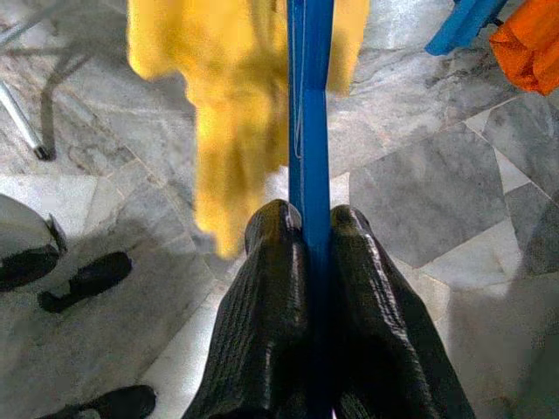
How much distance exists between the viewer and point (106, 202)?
0.799m

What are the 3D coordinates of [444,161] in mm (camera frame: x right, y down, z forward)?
(427, -117, 921)

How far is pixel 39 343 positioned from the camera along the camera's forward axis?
684 mm

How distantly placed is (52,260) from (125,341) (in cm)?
33.3

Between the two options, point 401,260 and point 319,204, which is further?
point 401,260

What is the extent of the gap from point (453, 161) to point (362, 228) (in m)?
0.958

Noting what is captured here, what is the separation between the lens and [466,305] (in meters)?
0.798

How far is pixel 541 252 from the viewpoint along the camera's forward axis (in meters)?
0.852

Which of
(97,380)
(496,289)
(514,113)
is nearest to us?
(97,380)

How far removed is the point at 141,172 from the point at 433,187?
71.7 cm

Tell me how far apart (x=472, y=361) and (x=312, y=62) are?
873 mm

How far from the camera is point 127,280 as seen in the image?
0.740 meters

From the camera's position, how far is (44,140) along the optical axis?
838 mm

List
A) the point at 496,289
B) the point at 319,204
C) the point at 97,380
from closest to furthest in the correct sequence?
the point at 319,204
the point at 97,380
the point at 496,289

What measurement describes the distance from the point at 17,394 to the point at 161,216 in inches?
16.30

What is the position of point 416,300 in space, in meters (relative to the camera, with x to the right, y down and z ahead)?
(0.025, 0.017, 0.065)

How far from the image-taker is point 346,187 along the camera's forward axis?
34.18 inches

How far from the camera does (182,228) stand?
79.2cm

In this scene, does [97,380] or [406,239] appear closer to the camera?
[97,380]

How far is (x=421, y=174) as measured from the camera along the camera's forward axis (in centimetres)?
90.2

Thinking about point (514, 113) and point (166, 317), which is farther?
point (514, 113)

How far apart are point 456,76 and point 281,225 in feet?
3.743

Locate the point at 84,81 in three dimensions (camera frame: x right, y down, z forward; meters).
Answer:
(-0.508, -0.325, 0.910)
